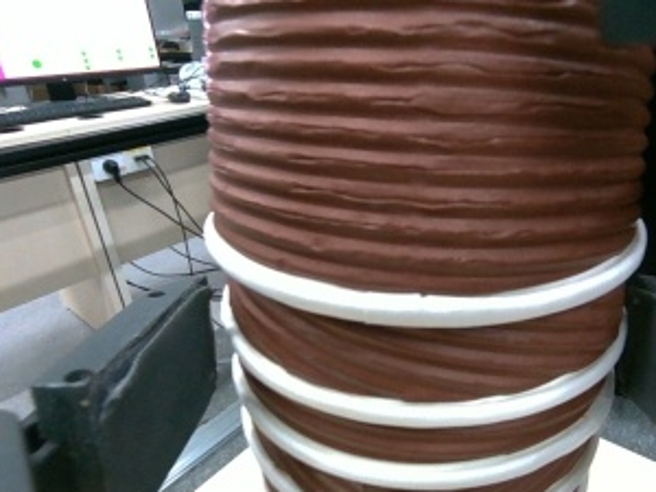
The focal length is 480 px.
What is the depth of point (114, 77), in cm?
151.5
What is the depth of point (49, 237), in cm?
123.6
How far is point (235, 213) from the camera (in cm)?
6.4
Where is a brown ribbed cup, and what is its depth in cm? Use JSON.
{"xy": [427, 125], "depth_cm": 4.9}
